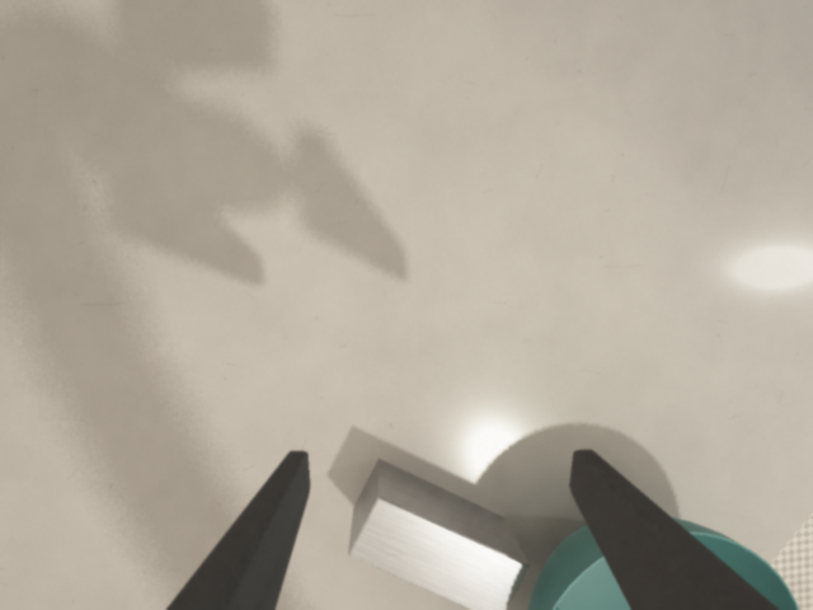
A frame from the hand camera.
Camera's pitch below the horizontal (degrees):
85
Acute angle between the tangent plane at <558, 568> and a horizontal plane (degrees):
71
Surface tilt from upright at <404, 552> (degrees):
90
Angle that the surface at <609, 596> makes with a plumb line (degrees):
90
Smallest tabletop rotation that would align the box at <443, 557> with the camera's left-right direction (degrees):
27
